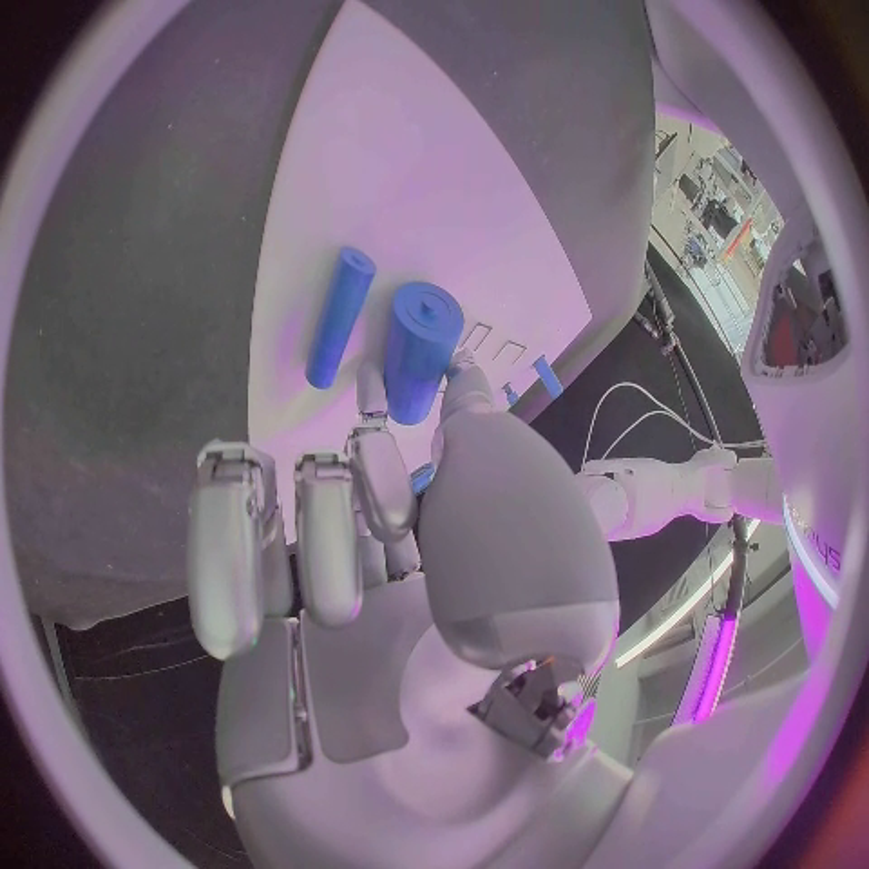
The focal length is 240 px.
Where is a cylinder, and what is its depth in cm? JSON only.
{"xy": [353, 272], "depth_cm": 7.1}
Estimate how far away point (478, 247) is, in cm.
10.7
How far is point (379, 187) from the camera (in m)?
0.066
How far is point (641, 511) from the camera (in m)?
0.294
